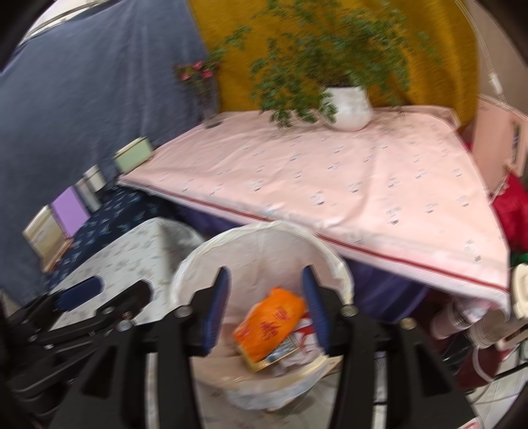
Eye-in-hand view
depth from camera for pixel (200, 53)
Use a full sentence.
Measured from the camera, pixel (200, 53) is 77.1 centimeters away.

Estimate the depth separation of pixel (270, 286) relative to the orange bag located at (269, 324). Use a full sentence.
Along the optical axis, pixel (270, 286) lies beyond the orange bag located at (269, 324) by 10.3 centimeters.

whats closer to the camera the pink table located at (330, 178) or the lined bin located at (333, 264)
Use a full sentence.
Of the pink table located at (330, 178) and the lined bin located at (333, 264), the camera is closer to the lined bin.

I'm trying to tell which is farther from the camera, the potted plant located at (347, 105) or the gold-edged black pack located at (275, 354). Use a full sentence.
Of the potted plant located at (347, 105) and the gold-edged black pack located at (275, 354), the more remote from the camera is the potted plant.

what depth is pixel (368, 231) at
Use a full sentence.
The depth of pixel (368, 231) is 24.5 centimeters.

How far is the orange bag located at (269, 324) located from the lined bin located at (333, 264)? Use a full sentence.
Going straight from the orange bag located at (269, 324) to the lined bin located at (333, 264) covers 16.2 centimeters.

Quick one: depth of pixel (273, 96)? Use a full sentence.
Pixel (273, 96) sits 51.6 centimeters from the camera.

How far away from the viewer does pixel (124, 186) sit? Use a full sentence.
The distance from the camera to pixel (124, 186) is 90.2 centimeters.

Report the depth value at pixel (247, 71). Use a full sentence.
The distance between the lens and pixel (247, 71) is 80.5 centimeters.

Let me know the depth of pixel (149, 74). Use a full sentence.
Pixel (149, 74) has a depth from the camera of 75.5 centimeters.

